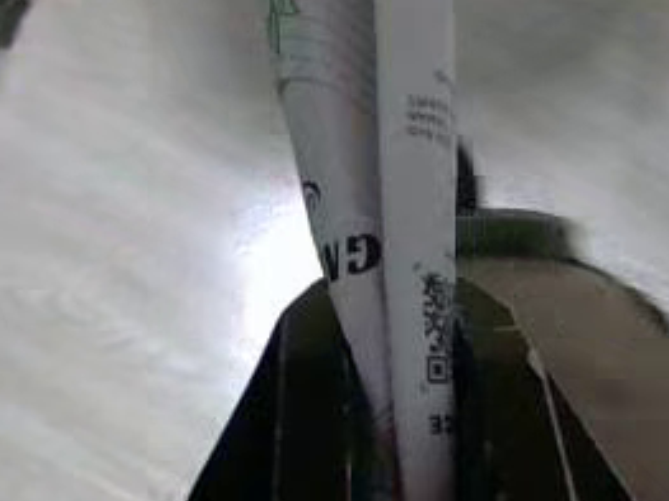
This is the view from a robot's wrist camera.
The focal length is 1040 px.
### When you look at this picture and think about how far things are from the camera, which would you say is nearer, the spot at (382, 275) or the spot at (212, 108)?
the spot at (382, 275)

